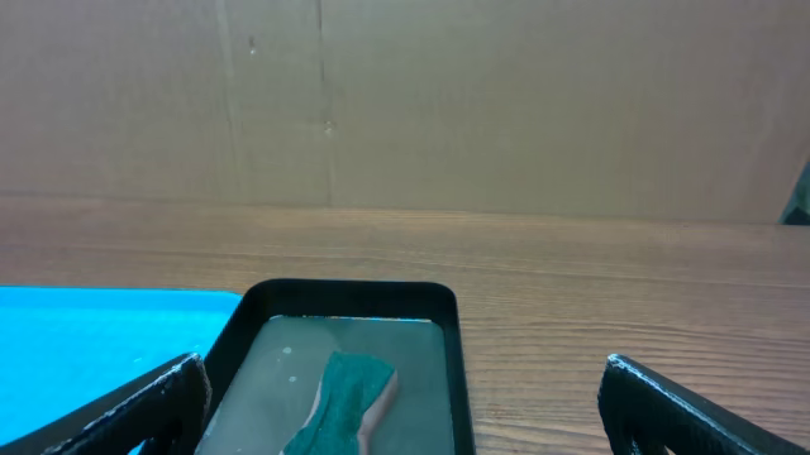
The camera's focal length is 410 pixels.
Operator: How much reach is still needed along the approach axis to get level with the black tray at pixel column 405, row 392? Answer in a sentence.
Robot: Depth-wise, along the approach, the black tray at pixel column 405, row 392 lies in front of the fingers by 16.1 cm.
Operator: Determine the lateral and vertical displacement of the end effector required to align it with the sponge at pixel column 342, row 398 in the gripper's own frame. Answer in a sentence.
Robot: The alignment correction needed for the sponge at pixel column 342, row 398 in the gripper's own frame is 4.0 cm to the left and 14.8 cm down.
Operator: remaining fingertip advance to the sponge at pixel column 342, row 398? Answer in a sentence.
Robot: To be level with the sponge at pixel column 342, row 398, the gripper must still advance 12.9 cm.
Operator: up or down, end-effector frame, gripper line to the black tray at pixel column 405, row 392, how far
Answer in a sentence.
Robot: In the gripper frame, the black tray at pixel column 405, row 392's up/down displacement from the approach line is 17.5 cm down.
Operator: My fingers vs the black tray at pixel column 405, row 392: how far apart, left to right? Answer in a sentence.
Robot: Measured sideways from the fingers, the position of the black tray at pixel column 405, row 392 is 0.2 cm to the right.
